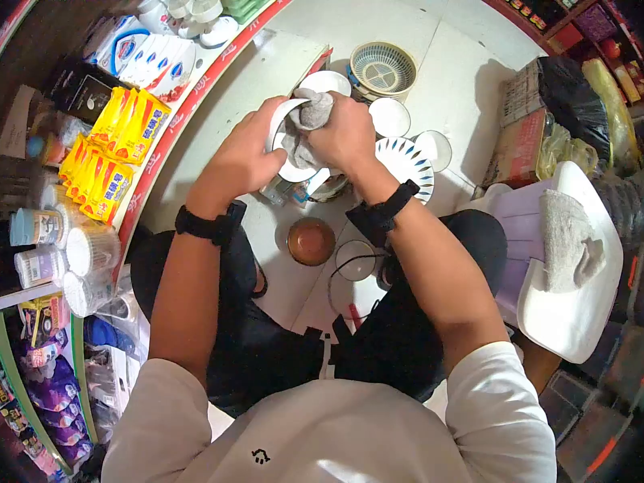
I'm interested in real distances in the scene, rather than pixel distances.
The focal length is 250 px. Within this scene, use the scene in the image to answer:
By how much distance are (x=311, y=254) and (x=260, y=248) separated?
7.64 inches

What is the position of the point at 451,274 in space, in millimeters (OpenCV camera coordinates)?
(146, 38, 249)

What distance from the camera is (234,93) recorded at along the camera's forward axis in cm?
62.3

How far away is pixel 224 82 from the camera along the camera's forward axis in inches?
24.60

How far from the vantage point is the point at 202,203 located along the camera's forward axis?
0.24 m

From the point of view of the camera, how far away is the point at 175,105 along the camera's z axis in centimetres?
27.8

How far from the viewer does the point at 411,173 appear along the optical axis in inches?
22.53

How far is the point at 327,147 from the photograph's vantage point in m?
0.30

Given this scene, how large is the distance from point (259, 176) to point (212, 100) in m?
0.56

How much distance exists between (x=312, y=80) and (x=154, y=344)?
0.70 m

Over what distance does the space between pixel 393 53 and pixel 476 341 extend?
0.86 metres

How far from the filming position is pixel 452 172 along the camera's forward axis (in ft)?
2.54

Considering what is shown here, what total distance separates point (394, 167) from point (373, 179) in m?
0.32

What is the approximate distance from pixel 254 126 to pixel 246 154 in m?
0.04

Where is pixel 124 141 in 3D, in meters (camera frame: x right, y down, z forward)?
(-0.270, -0.135, 0.236)

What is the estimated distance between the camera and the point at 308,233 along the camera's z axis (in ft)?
2.36

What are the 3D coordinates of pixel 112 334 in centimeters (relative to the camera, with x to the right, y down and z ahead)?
(-65.3, 30.0, 52.3)

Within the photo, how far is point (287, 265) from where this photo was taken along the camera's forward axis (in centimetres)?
80.9
